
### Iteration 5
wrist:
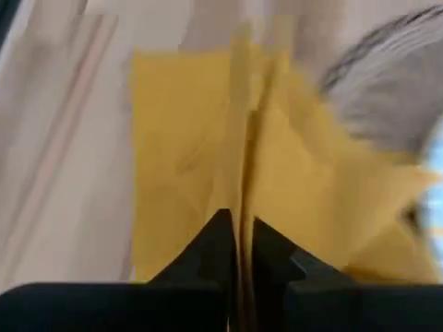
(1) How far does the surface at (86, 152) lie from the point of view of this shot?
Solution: Depth: 21.5 centimetres.

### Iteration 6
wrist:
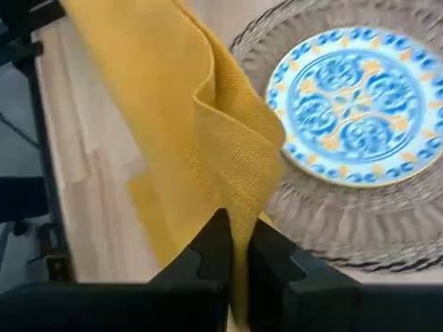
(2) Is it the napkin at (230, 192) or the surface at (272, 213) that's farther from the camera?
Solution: The surface at (272, 213) is more distant.

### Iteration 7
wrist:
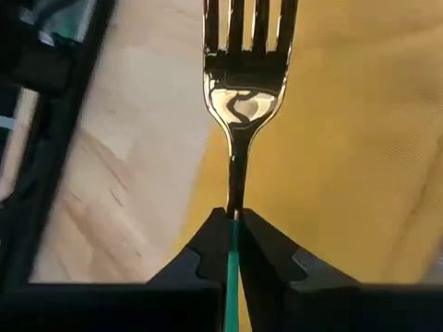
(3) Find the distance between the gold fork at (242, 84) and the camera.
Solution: About 9.7 centimetres from the camera.
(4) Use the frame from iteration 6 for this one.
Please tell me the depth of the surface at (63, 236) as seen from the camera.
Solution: Depth: 38.5 centimetres.
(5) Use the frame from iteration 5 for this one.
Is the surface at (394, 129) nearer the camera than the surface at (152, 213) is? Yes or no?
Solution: No.
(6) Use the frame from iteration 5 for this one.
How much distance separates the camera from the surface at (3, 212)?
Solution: The camera is 19.8 centimetres from the surface at (3, 212).
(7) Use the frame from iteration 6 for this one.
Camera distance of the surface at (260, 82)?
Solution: Maybe 41.1 centimetres.
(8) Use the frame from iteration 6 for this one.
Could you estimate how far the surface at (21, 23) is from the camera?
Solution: 49.2 centimetres or so.
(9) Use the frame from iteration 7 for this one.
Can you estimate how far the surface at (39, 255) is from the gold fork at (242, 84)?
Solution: Close to 33.8 centimetres.
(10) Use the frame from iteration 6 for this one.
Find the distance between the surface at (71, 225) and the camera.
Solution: 38.8 centimetres or so.
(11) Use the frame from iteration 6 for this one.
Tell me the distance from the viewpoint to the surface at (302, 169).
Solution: About 35.3 centimetres from the camera.
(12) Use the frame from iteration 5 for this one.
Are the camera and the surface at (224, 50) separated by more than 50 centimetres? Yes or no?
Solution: No.
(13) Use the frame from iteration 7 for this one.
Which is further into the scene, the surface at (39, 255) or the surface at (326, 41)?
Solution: I think the surface at (39, 255).
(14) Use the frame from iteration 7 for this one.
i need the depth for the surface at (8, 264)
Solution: I'd estimate 34.4 centimetres.
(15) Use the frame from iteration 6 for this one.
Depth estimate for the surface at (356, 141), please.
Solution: Its depth is about 35.9 centimetres.
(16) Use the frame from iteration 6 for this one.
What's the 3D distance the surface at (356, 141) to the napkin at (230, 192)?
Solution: Roughly 33.1 centimetres in a straight line.
